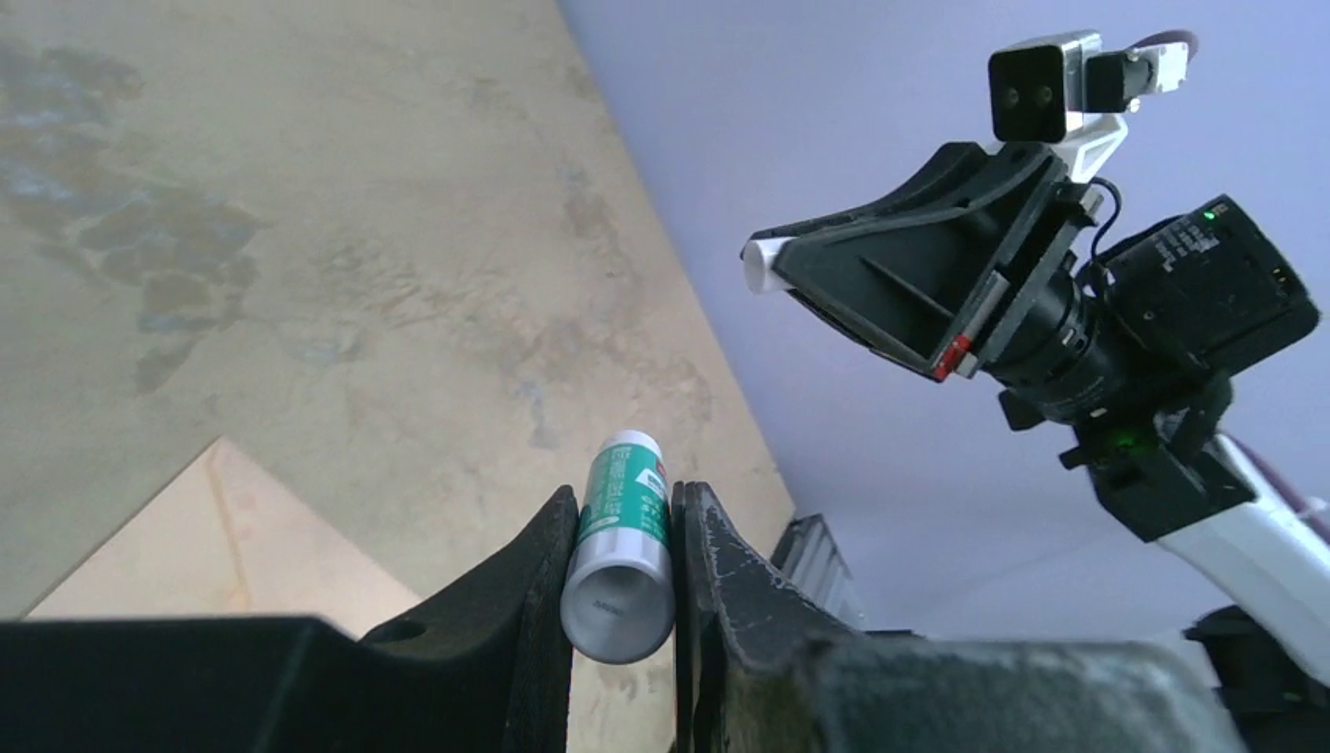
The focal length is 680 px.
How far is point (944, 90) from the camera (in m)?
0.671
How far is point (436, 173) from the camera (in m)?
0.501
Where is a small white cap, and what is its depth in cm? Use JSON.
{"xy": [759, 254], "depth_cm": 25.1}
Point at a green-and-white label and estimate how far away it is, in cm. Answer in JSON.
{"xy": [625, 485], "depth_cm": 13.0}
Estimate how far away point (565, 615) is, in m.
0.077
